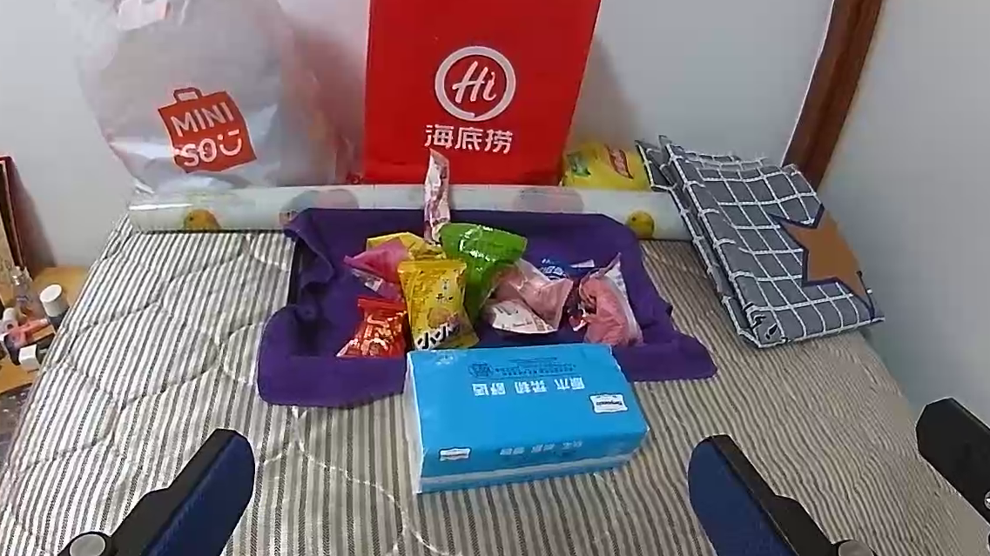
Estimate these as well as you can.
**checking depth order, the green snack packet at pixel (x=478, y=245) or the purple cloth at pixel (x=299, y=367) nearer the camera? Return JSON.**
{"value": "purple cloth"}

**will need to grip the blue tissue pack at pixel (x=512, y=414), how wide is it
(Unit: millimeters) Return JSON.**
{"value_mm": 94}

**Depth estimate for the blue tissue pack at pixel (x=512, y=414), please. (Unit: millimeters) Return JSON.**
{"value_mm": 336}

